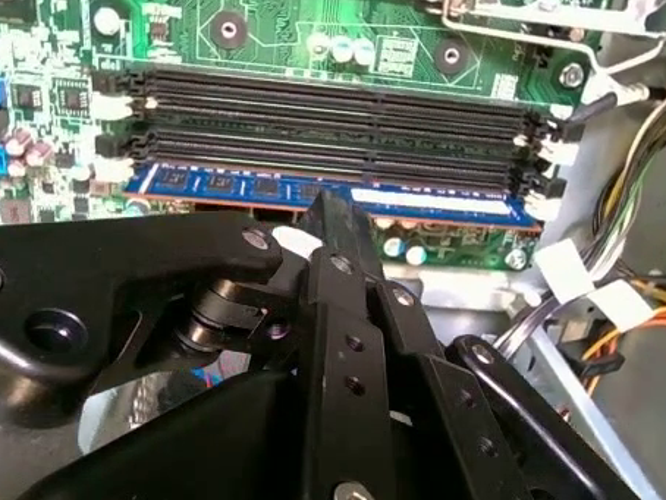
1. What's the camera's distance to the motherboard at pixel column 239, row 28 (inches)?
roughly 7.4 inches
2. Find the depth of the surface at column 464, row 69. In inches, please.
roughly 7.9 inches
3. Tell me how far into the scene the surface at column 329, row 489 sits, measured from the camera. In inches, please.
roughly 2.5 inches
4. Can you tell how far the ram at pixel column 269, row 189 is from the camera (inches)?
roughly 7.4 inches
5. Let me check the distance from the motherboard at pixel column 239, row 28 to the surface at column 329, row 489. In inches, please.
roughly 6.3 inches
6. From the camera's point of view, is the surface at column 253, row 453 more than 6 inches away?
nope
7. I'm trying to figure out if the surface at column 521, row 421 or the surface at column 74, row 62 is closer to the camera. Which?
the surface at column 521, row 421
